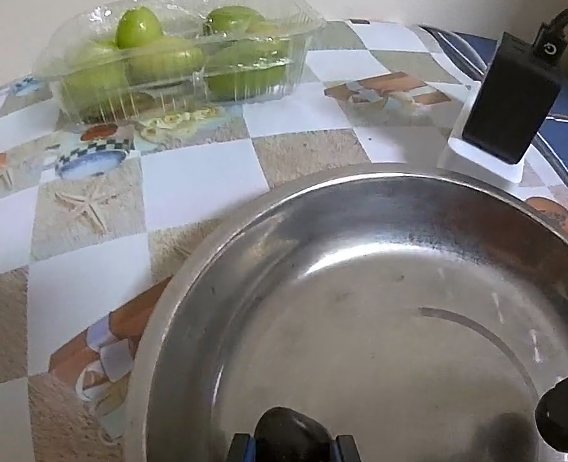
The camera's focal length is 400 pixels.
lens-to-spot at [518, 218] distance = 18 cm.
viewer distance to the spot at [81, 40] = 27 cm.
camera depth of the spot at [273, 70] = 25 cm.
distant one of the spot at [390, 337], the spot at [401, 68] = The spot at [401, 68].
